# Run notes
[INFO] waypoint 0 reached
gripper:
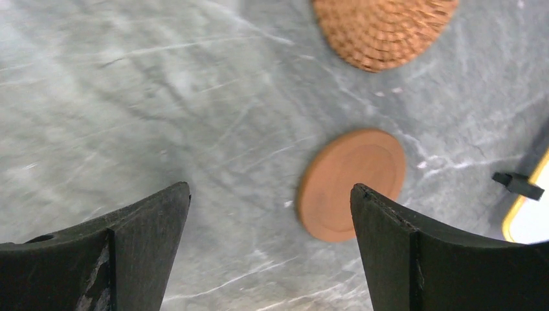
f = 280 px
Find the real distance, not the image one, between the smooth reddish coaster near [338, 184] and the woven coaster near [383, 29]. Around 0.098 m
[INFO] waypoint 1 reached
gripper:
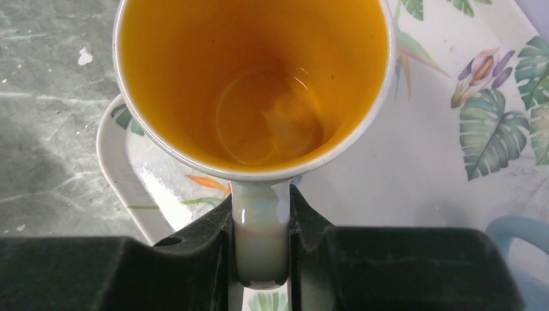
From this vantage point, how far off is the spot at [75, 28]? Around 0.211 m
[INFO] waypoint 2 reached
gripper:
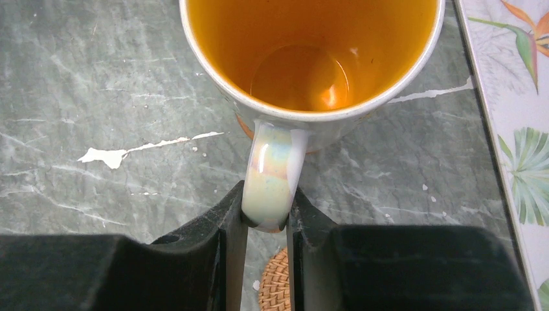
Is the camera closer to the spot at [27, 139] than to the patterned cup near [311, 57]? No
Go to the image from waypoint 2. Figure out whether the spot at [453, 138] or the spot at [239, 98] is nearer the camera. The spot at [239, 98]
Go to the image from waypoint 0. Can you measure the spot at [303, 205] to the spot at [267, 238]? Around 0.035 m
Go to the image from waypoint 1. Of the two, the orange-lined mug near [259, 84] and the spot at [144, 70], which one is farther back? The orange-lined mug near [259, 84]
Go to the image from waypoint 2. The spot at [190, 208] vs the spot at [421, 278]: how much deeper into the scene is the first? Around 0.181 m
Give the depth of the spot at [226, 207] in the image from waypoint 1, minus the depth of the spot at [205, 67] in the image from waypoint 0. -0.026 m
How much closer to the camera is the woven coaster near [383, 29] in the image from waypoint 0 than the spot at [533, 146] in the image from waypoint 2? 0.048 m
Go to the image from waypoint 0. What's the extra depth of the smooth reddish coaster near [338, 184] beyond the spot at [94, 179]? Around 0.058 m
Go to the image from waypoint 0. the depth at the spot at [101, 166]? Around 0.131 m
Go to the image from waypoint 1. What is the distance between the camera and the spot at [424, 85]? Around 0.209 m
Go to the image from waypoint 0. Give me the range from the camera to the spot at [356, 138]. Around 0.181 m
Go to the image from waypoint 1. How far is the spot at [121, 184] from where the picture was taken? Around 0.197 m
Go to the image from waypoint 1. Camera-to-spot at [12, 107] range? Around 0.210 m
